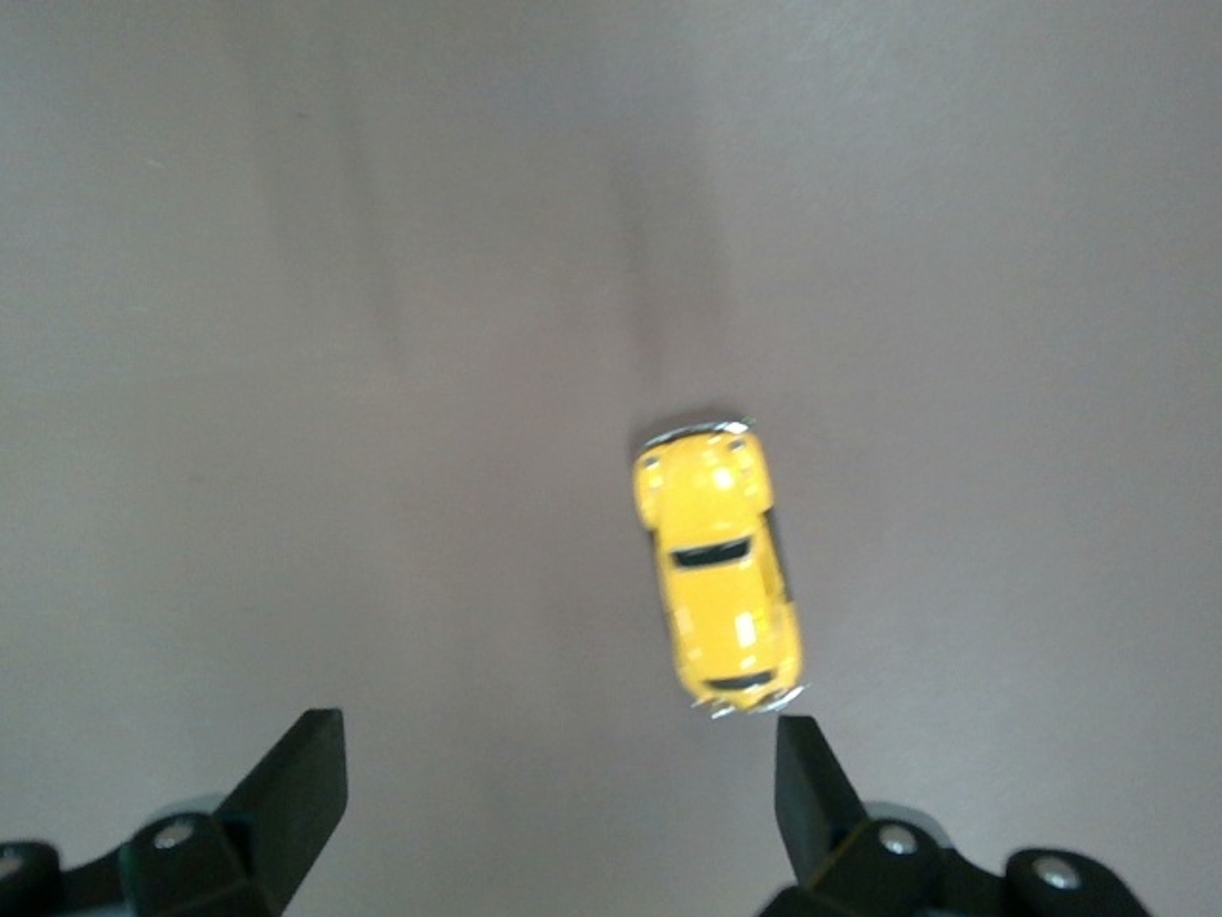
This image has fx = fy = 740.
Query: I need the length of the yellow beetle car.
A) 506 millimeters
B) 232 millimeters
C) 106 millimeters
D) 1107 millimeters
Result: C
Query: Quick check: width of the yellow beetle car?
A) 83 millimeters
B) 43 millimeters
Result: B
Query: camera to the yellow beetle car distance pls
A) 253 millimeters
B) 113 millimeters
C) 169 millimeters
D) 379 millimeters
Result: A
